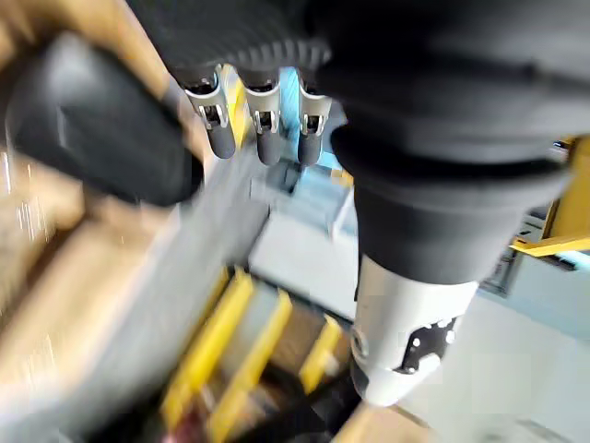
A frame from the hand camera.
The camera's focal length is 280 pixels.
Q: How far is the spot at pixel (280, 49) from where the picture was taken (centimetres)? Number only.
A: 7.4
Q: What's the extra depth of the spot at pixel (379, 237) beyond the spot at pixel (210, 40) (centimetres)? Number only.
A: 2.2
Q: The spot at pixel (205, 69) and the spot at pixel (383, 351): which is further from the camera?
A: spot at pixel (383, 351)
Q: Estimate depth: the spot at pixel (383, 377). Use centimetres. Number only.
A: 14.6
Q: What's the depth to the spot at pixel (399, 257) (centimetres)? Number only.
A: 10.0
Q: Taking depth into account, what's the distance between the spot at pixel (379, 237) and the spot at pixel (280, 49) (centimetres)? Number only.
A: 6.6
